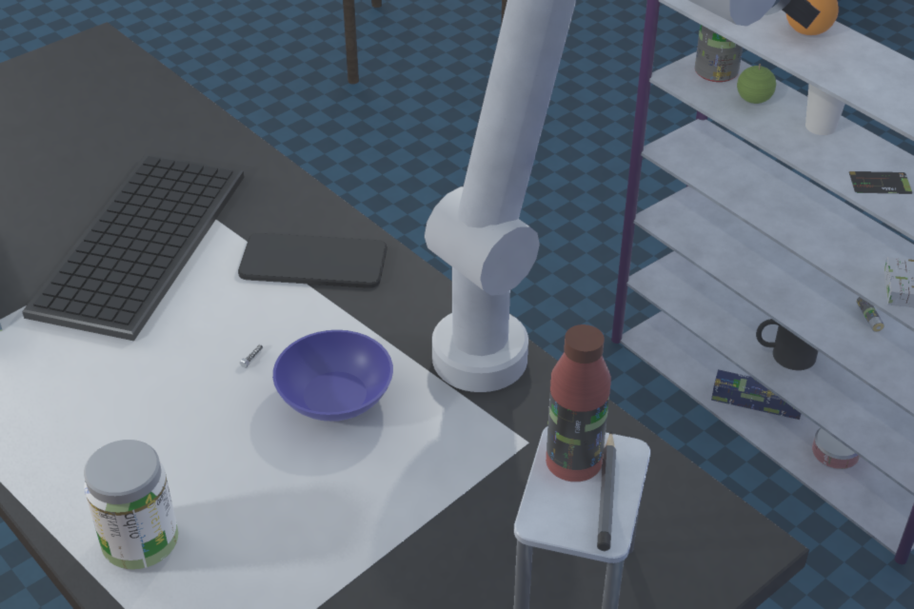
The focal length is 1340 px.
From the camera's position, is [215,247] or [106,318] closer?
[106,318]

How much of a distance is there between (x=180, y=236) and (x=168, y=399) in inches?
9.65

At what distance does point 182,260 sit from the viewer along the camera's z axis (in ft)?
4.934

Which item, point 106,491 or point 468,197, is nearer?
point 106,491

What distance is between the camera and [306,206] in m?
1.597

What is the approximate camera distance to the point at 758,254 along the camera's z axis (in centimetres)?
237.4

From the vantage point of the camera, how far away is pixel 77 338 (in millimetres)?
1427

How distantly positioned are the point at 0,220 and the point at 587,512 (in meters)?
0.853

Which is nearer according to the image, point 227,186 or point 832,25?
point 227,186

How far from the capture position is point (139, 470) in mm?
1151

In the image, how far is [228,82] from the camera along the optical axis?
3.353m

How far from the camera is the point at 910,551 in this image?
2.272m

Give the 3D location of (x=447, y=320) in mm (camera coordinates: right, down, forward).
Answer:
(-10, 16, 1397)

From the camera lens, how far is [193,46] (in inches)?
137.05

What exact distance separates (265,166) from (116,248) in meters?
0.234

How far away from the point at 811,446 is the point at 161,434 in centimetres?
146.1

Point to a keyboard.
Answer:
(134, 247)

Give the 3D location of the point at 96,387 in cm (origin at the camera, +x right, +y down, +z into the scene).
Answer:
(-36.8, 8.5, 137.2)

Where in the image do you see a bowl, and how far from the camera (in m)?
[332,374], 1.381 m
